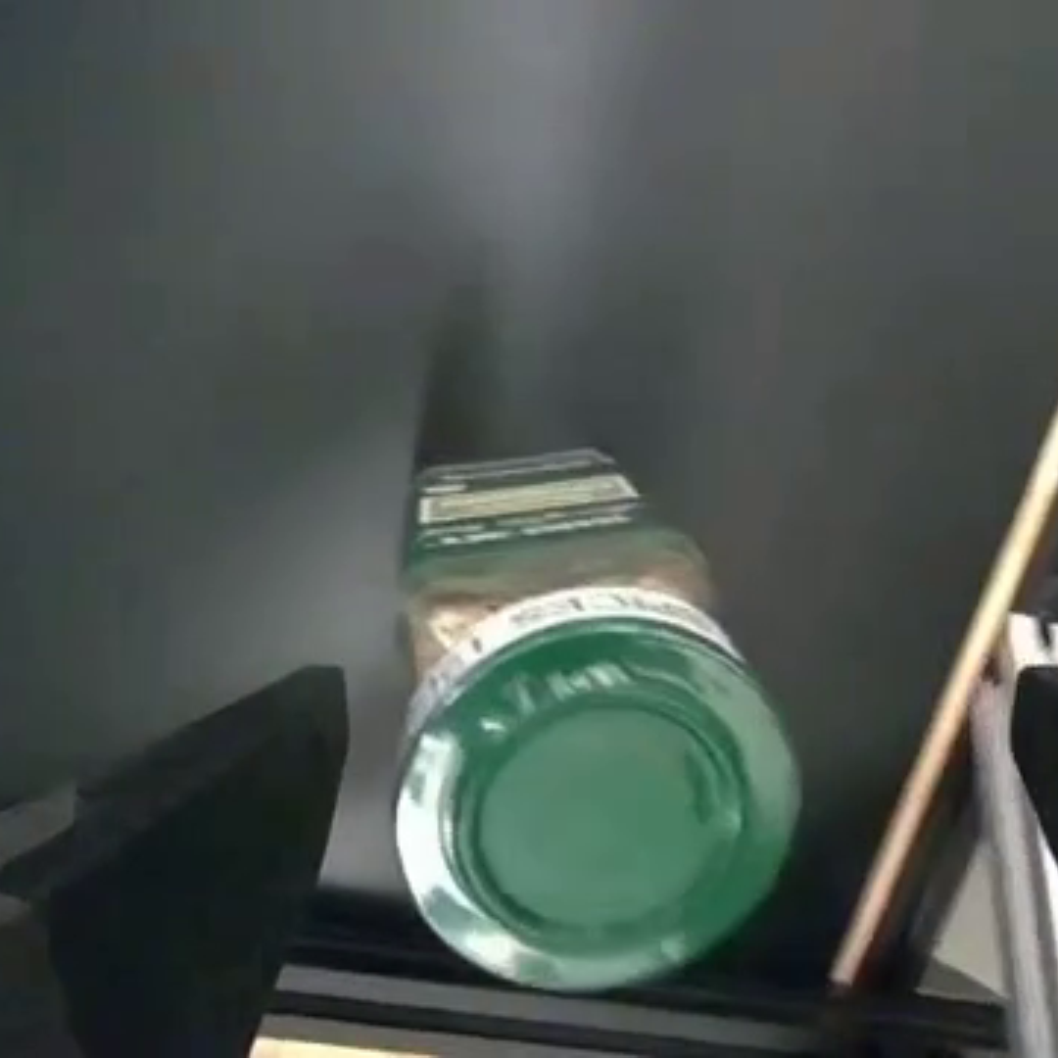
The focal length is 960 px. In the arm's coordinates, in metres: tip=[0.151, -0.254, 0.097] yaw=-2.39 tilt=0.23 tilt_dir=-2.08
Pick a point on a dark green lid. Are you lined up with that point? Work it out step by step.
Dark green lid: at (601, 780)
Where the gripper would land: (663, 669)
Offset right in the picture ≈ -0.009 m
Offset up in the picture ≈ -0.014 m
Picture right, in the arm's axes = (cos(yaw), sin(yaw)) = (cos(-2.39), sin(-2.39)) = (-0.731, -0.683)
Picture up, in the arm's axes = (-sin(yaw), cos(yaw)) = (0.683, -0.731)
Move = offset right * picture right + offset up * picture up = -0.009 * (-0.731, -0.683) + (-0.014) * (0.683, -0.731) = (-0.003, 0.016) m
New position = tip + move = (0.151, -0.254) + (-0.003, 0.016) = (0.148, -0.238) m
Distance to move = sqrt((-0.003)^2 + 0.016^2) = 0.016 m
Lined up (within 0.02 m)? 0.016 < 0.02, so yes
